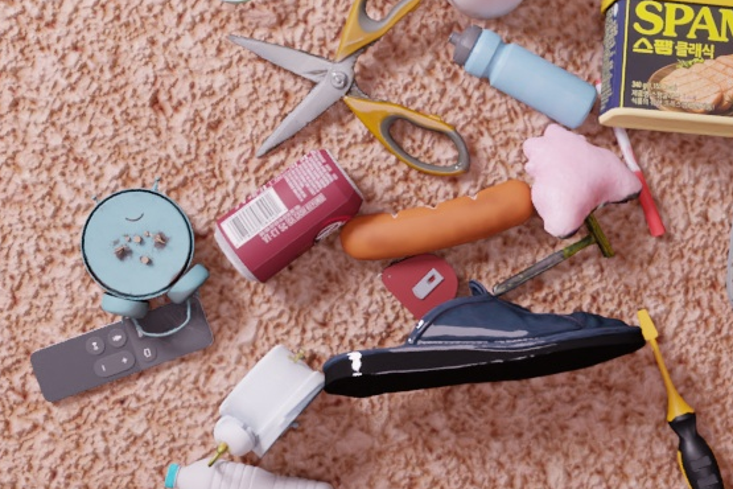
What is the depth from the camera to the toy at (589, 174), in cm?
99.9
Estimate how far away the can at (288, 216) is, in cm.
98.0
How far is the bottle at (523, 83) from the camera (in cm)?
100.4
